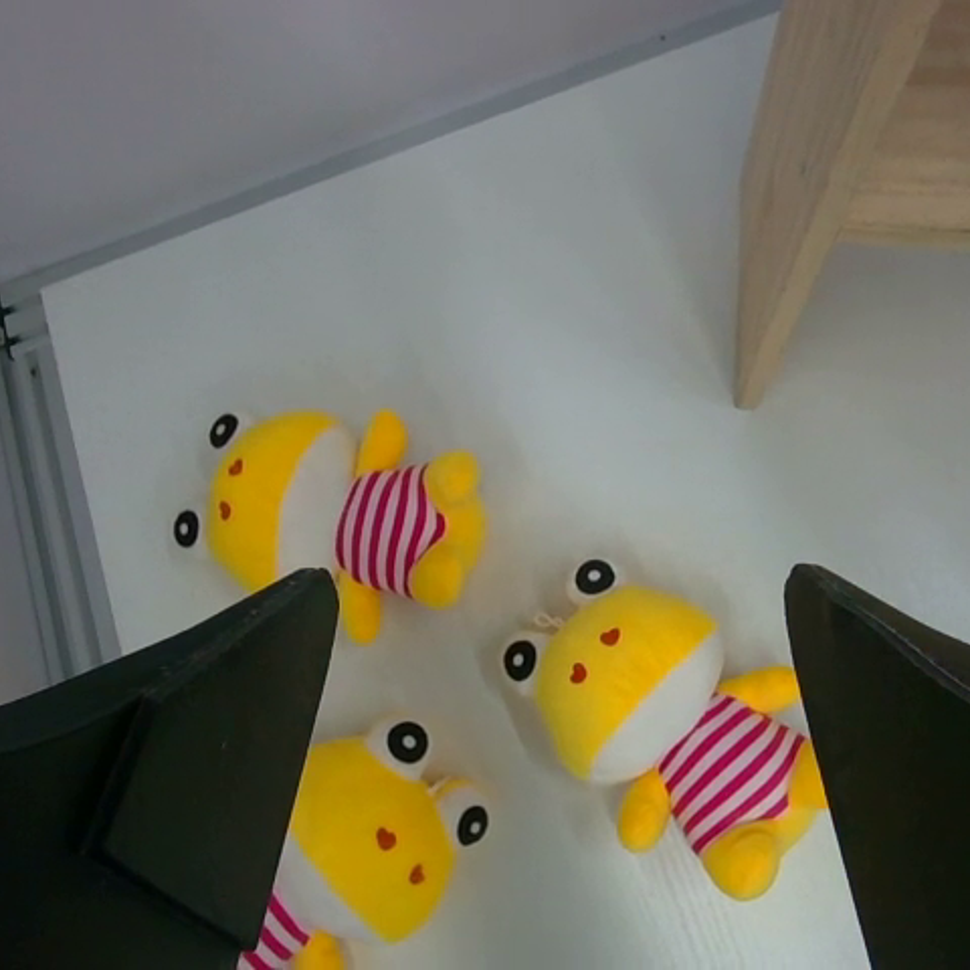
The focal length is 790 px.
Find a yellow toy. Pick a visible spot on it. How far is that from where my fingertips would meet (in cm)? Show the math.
Where the fingertips would meet: pixel (557, 588), depth ≈ 14.9 cm
Yellow toy: pixel (619, 677), depth ≈ 43.2 cm
Ahead = object depth − fingertip depth = 43.2 − 14.9 = 28.3 cm
Right of the fingertips ≈ 3.6 cm
Down from the fingertips ≈ 8.6 cm
Total distance = √(ahead² + right² + down²) = √(28.3² + 3.6² + 8.6²) = 29.8 cm
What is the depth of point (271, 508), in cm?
47.0
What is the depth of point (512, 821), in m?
0.488
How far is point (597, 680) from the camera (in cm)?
43.5
